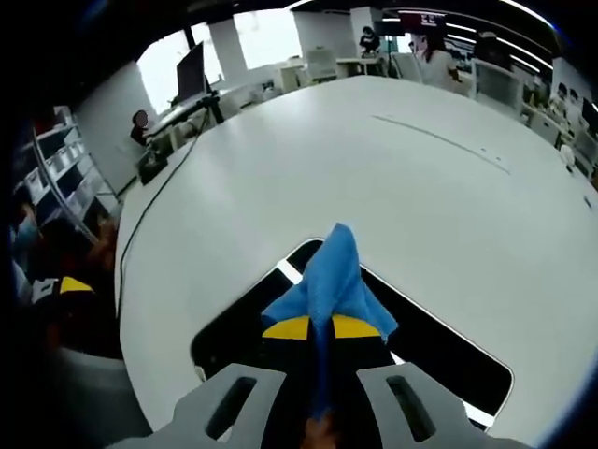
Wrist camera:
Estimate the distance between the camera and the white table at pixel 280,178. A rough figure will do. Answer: Around 10 inches.
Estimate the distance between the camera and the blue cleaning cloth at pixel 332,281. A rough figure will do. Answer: Around 5 inches.
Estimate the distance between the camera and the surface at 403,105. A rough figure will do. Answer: Around 16 inches.
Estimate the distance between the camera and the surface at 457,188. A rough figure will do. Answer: Around 8 inches.
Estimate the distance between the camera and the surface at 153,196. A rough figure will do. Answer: Around 13 inches.
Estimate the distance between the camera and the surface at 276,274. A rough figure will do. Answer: Around 6 inches.
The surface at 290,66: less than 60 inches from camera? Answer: Nope.
